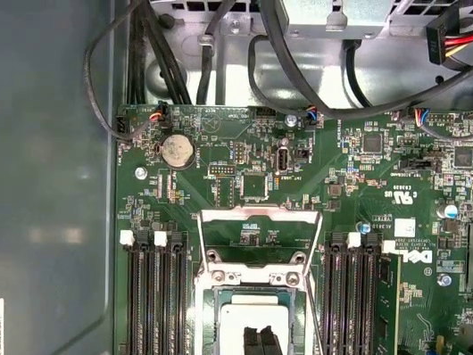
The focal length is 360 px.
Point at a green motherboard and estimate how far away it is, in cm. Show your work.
Pixel: (395, 195)
Edges: (115, 250), (468, 264)
Apparent size = sqrt((468 - 115)^2 + (264 - 250)^2) = 353 px
Real size: about 23.0 cm
Distance = focal length * real size / apparent size = 360 * 23.0 / 353 = 23.5 cm
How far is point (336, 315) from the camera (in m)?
0.227
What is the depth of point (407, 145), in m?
0.226
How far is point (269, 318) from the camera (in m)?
0.221
